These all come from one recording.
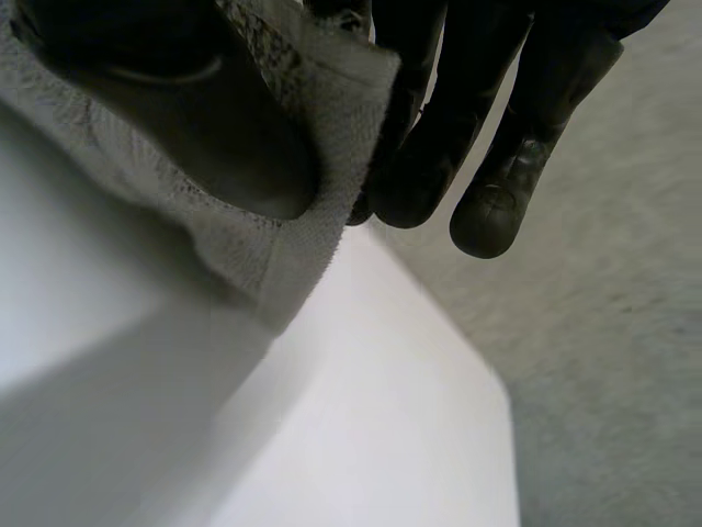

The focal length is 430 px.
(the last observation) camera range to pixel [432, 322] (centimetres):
63.9
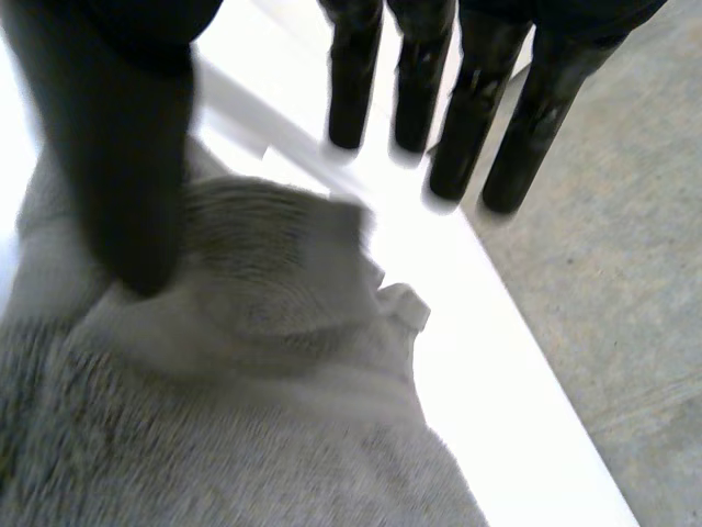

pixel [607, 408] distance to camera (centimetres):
53.9
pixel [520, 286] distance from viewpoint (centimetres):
66.8
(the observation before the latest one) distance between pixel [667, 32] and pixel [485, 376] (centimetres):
50.4
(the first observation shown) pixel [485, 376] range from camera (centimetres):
65.2
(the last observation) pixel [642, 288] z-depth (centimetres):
55.4
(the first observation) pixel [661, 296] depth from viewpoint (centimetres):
59.4
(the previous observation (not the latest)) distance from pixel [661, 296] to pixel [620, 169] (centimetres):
18.8
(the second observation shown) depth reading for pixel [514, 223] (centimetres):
70.8
